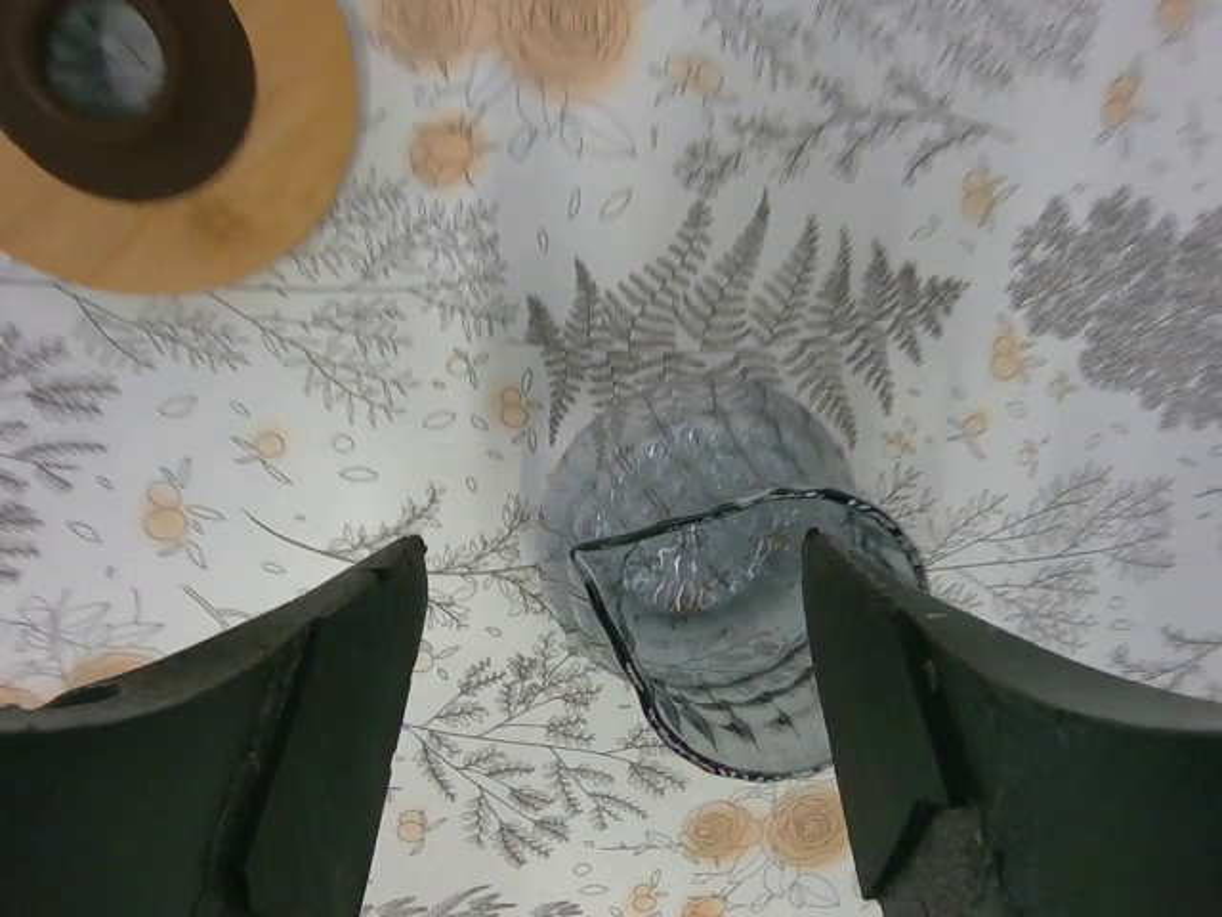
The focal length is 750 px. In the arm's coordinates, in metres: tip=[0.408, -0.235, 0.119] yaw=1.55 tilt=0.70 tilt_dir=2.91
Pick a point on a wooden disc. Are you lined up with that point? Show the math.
Wooden disc: at (205, 237)
Where the gripper would land if it went straight down: (559, 458)
Offset right in the image ≈ -0.102 m
Offset up in the image ≈ 0.071 m
Image right, in the arm's axes = (cos(yaw), sin(yaw)) = (cos(1.55), sin(1.55)) = (0.021, 1.000)
Image up, in the arm's axes = (-sin(yaw), cos(yaw)) = (-1.000, 0.021)
Move = offset right × image right + offset up × image up = -0.102 × (0.021, 1.000) + 0.071 × (-1.000, 0.021) = (-0.073, -0.101) m
Goal = tip + move = (0.408, -0.235) + (-0.073, -0.101) = (0.335, -0.336) m
Length of the move = √((-0.073)² + (-0.101)²) = 0.125 m
Lined up (within 0.02 m)? 0.125 ≥ 0.02, so no
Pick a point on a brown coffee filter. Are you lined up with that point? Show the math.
Brown coffee filter: at (180, 195)
Where the gripper would land if it went straight down: (559, 458)
Offset right in the image ≈ -0.108 m
Offset up in the image ≈ 0.082 m
Image right, in the arm's axes = (cos(yaw), sin(yaw)) = (cos(1.55), sin(1.55)) = (0.021, 1.000)
Image up, in the arm's axes = (-sin(yaw), cos(yaw)) = (-1.000, 0.021)
Move = offset right × image right + offset up × image up = -0.108 × (0.021, 1.000) + 0.082 × (-1.000, 0.021) = (-0.084, -0.106) m
Goal = tip + move = (0.408, -0.235) + (-0.084, -0.106) = (0.324, -0.341) m
Length of the move = √((-0.084)² + (-0.106)²) = 0.135 m
Lined up (within 0.02 m)? 0.135 ≥ 0.02, so no
